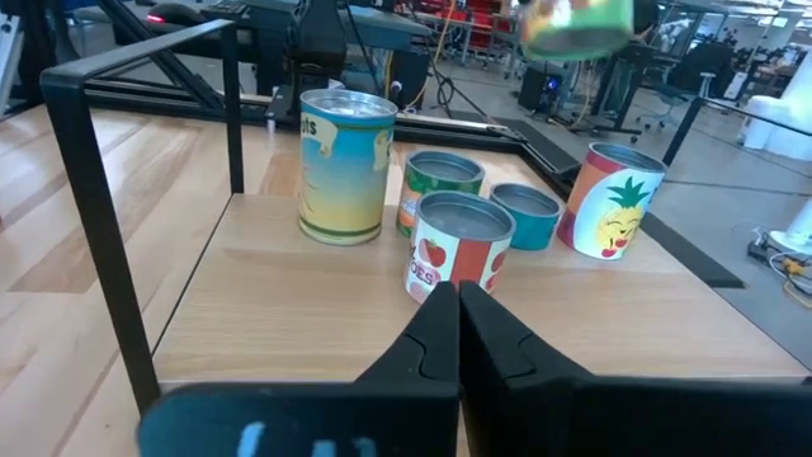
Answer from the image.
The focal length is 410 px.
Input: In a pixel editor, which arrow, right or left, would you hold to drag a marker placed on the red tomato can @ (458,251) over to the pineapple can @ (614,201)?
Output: right
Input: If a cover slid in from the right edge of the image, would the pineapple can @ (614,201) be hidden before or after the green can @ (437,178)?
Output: before
